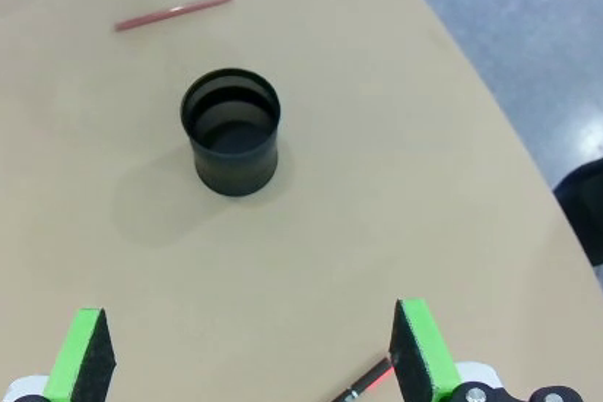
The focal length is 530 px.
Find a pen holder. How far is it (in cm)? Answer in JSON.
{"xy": [231, 108], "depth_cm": 48.5}
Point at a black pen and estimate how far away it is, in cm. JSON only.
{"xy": [345, 395], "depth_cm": 42.6}
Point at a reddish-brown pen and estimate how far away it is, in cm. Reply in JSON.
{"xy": [199, 6], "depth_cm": 59.9}
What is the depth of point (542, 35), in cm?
171.2
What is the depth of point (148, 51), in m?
0.58
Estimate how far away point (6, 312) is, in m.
0.47
